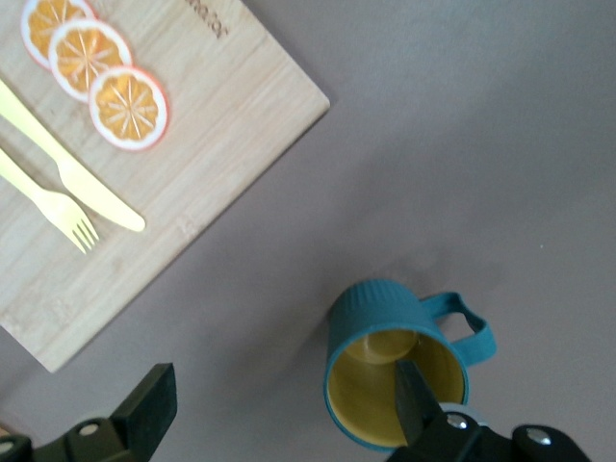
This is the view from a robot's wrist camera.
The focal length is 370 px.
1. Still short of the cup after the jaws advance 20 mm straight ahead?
Yes.
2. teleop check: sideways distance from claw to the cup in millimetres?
Right 53 mm.
